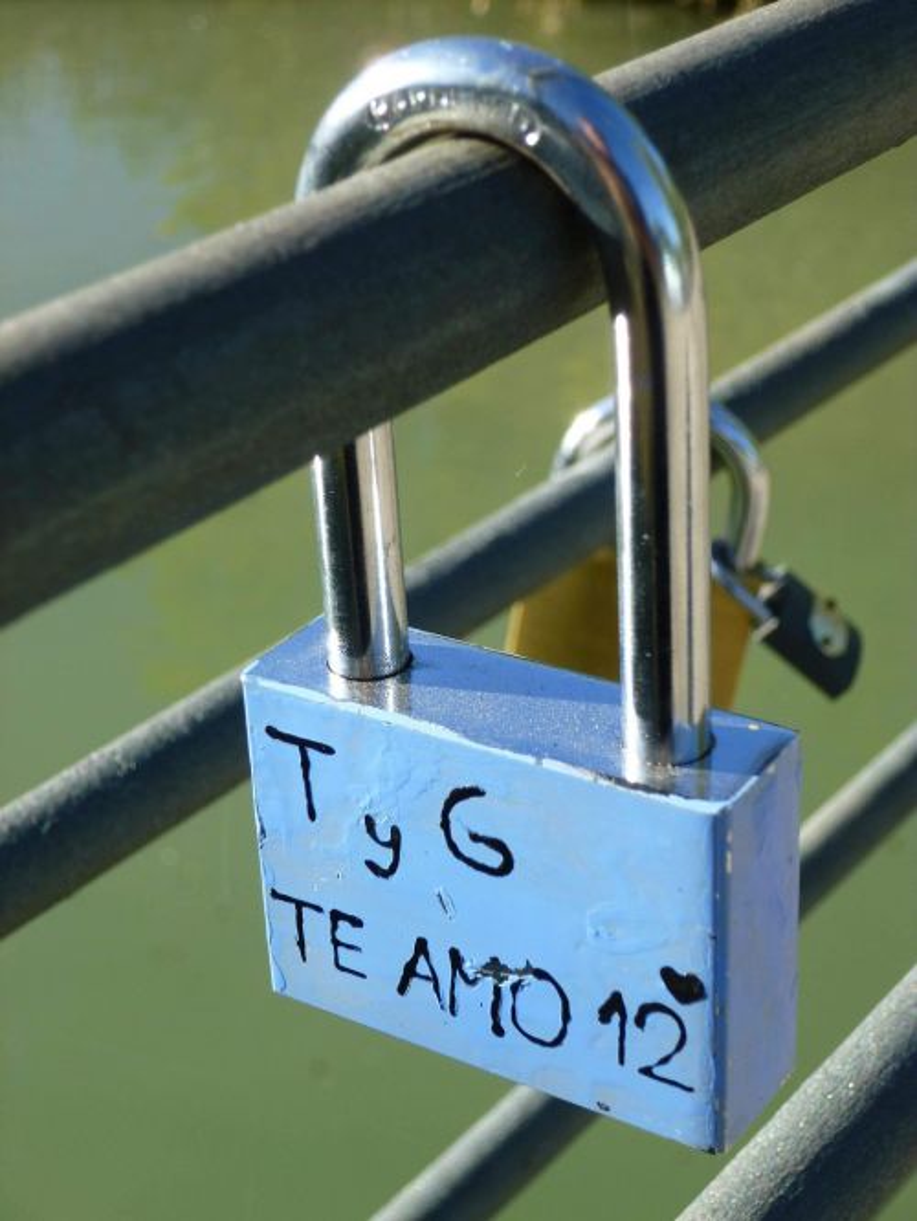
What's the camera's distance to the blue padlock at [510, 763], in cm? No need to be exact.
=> 27
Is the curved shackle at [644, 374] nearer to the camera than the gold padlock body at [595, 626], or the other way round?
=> curved shackle
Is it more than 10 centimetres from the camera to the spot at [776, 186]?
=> Yes.
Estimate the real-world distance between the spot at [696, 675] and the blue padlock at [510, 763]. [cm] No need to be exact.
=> 2
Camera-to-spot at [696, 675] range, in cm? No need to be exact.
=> 27
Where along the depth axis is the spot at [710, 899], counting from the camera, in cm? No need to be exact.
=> 27
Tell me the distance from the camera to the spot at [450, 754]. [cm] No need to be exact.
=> 28
